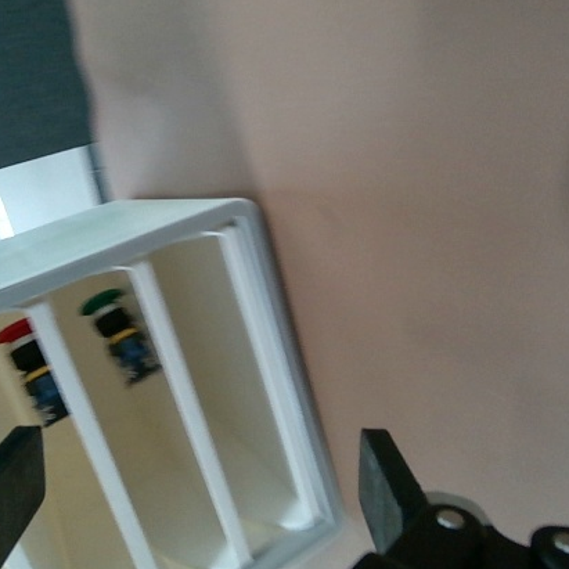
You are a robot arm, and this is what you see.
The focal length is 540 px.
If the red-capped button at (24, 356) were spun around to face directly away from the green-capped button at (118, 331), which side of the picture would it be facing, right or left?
left
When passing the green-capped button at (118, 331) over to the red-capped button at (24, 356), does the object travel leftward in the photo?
yes
